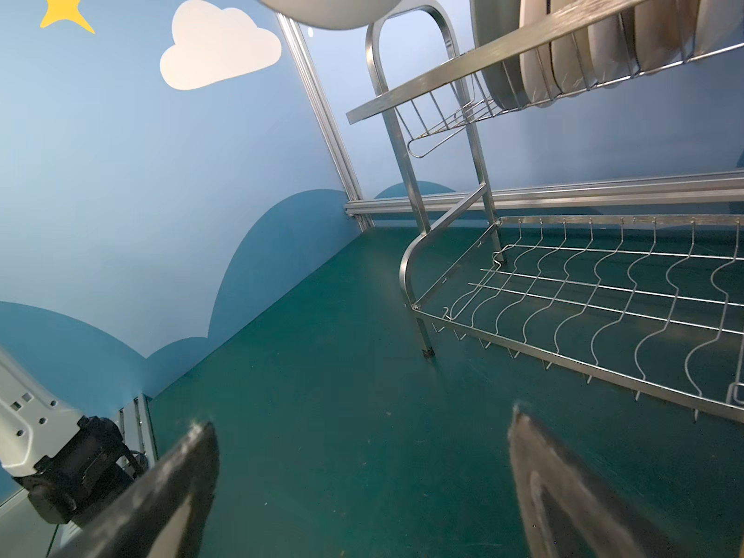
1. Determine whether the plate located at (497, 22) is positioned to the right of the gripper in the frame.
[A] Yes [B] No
[A] Yes
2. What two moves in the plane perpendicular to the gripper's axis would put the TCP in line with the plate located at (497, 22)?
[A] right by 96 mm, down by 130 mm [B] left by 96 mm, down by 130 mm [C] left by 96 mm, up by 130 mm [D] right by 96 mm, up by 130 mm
[D] right by 96 mm, up by 130 mm
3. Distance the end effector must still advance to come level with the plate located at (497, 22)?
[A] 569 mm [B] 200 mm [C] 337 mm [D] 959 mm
[B] 200 mm
